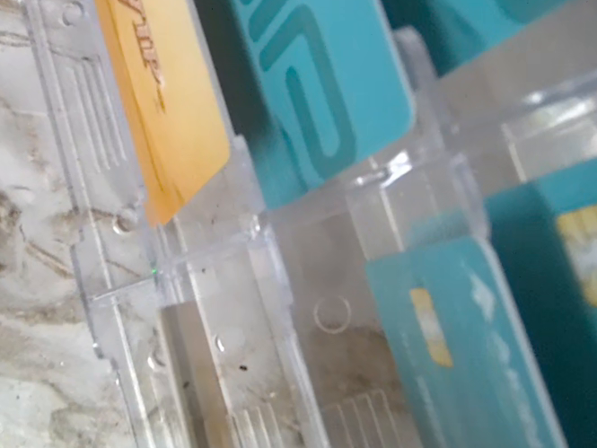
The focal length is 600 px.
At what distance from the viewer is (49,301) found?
170 mm

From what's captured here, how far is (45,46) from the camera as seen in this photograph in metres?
0.17

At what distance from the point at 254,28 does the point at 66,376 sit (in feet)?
0.37

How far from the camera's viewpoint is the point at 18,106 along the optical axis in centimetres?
17.4

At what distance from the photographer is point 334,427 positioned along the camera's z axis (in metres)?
0.16

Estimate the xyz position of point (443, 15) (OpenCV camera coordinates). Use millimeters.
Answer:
(19, -27, 83)

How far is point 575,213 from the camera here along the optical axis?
0.249 feet

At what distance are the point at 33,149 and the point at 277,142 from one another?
0.10 m

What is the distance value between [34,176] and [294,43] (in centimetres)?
11.1

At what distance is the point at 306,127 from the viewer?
9.7 cm

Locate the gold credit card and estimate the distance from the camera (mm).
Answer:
(141, 3), 119 mm

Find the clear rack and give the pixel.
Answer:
(87, 133)

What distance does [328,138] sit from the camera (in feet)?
0.30

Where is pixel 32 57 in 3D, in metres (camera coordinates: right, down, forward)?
(-0.082, -0.048, 0.174)

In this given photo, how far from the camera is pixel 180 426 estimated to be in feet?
0.54
